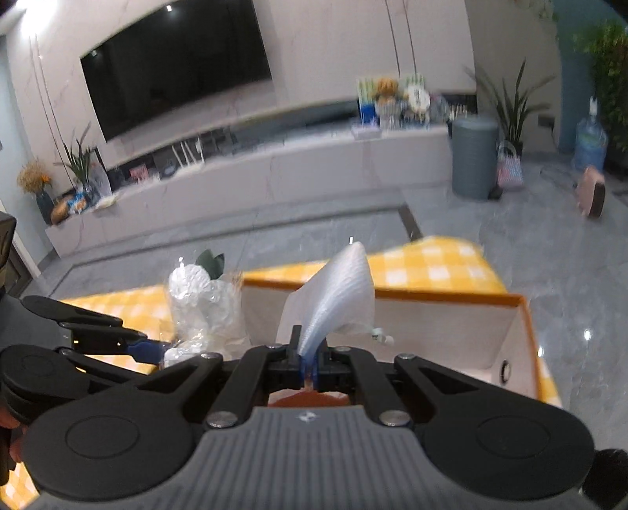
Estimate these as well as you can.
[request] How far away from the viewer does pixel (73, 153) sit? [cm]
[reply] Depth: 157.6 centimetres.
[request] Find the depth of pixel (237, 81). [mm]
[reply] It's roughly 1300 millimetres from the lens.
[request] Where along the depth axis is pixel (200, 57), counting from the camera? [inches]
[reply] Pixel (200, 57) sits about 47.3 inches away.
